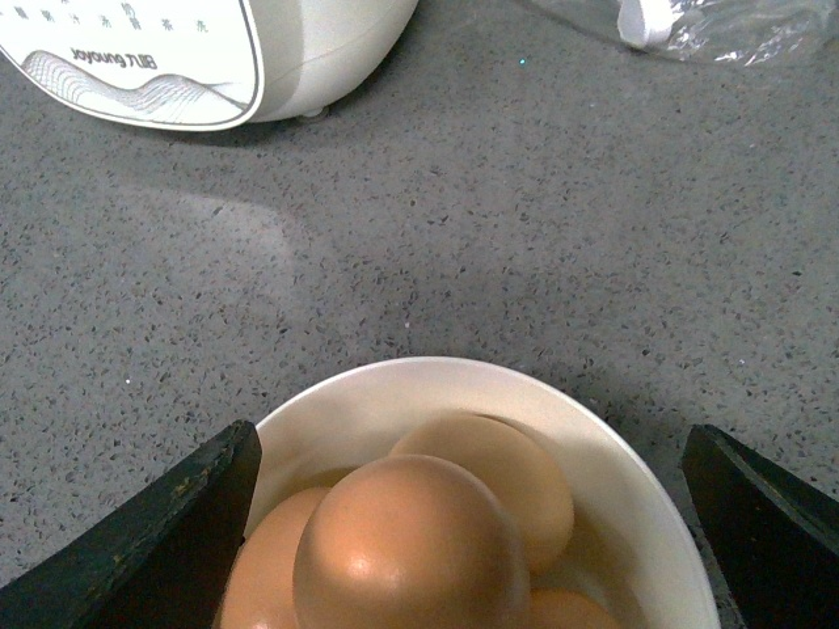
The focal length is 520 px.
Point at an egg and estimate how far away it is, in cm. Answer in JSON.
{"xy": [412, 547], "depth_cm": 7.8}
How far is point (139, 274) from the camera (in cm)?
23.1
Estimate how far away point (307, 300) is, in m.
0.215
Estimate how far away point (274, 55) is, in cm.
21.5
